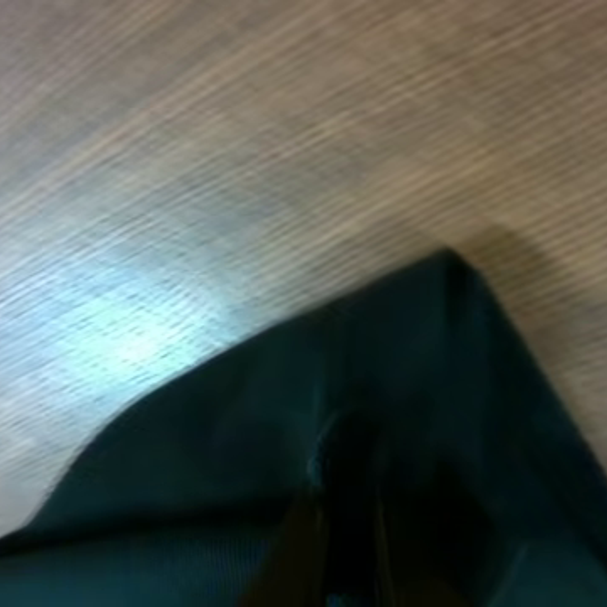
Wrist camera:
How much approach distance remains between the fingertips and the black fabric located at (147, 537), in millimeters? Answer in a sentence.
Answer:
The forward distance from the fingertips along the tool axis to the black fabric located at (147, 537) is 48 mm.
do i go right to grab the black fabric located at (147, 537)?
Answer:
Nope.
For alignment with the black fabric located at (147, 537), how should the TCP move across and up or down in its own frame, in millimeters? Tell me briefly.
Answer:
You'd move 65 mm to the left and 63 mm down.
